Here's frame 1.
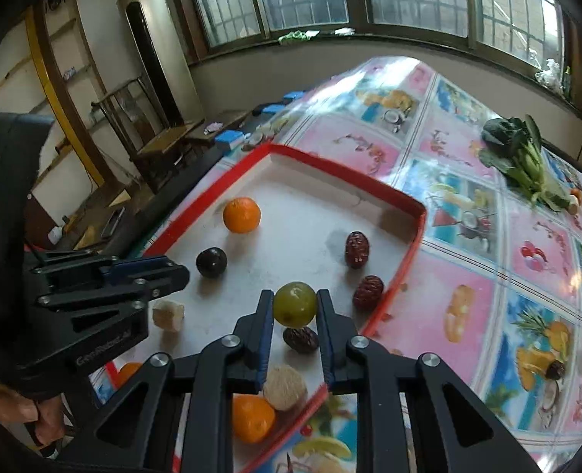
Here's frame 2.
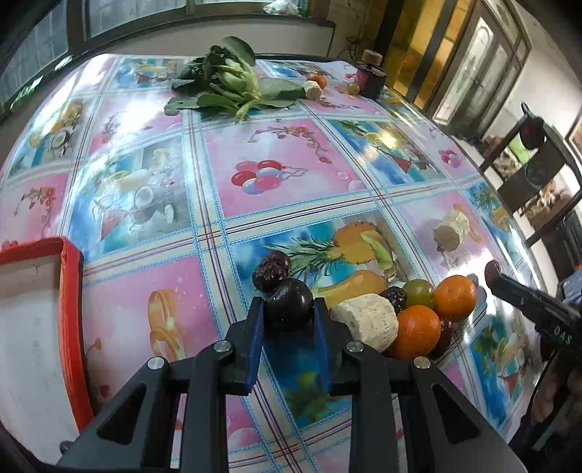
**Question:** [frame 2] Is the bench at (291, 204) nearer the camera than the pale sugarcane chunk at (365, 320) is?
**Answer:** No

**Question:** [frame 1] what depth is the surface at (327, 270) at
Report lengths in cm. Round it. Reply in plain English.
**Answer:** The estimated depth of the surface at (327, 270) from the camera is 20 centimetres.

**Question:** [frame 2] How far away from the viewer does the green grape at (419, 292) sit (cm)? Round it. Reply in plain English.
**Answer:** Relative to the camera, the green grape at (419, 292) sits at a depth of 12 centimetres.

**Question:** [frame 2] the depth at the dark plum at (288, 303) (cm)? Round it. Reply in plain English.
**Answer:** The camera is separated from the dark plum at (288, 303) by 11 centimetres.

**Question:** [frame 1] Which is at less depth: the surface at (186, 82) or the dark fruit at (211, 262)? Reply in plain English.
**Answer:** Of the surface at (186, 82) and the dark fruit at (211, 262), the lower depth value goes to the dark fruit at (211, 262).

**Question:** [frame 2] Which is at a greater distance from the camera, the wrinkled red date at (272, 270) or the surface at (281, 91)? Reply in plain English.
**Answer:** Of the wrinkled red date at (272, 270) and the surface at (281, 91), the one farther from the camera is the surface at (281, 91).

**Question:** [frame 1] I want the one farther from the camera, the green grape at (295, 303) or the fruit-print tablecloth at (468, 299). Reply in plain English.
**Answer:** In terms of distance to the camera, between the green grape at (295, 303) and the fruit-print tablecloth at (468, 299) the larger belongs to the fruit-print tablecloth.

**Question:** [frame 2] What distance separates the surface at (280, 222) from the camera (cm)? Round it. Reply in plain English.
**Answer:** The surface at (280, 222) has a depth from the camera of 16 centimetres.

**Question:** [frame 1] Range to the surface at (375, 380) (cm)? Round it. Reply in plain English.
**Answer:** The range from the camera to the surface at (375, 380) is 6 centimetres.

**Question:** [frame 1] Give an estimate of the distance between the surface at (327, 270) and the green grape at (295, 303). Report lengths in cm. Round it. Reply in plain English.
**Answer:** The real-world distance between the surface at (327, 270) and the green grape at (295, 303) is approximately 9 centimetres.

